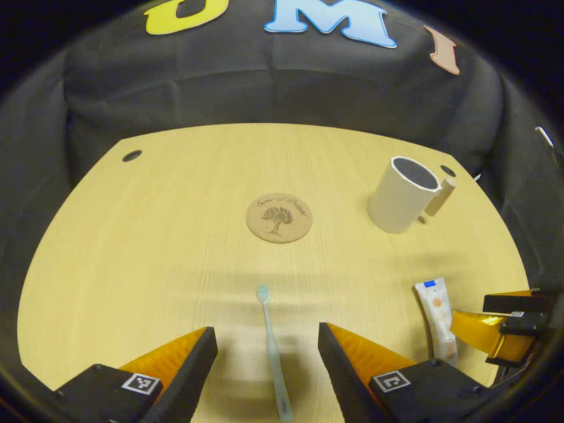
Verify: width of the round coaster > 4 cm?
Yes
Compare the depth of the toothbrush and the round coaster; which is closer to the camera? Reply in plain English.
Looks like the toothbrush.
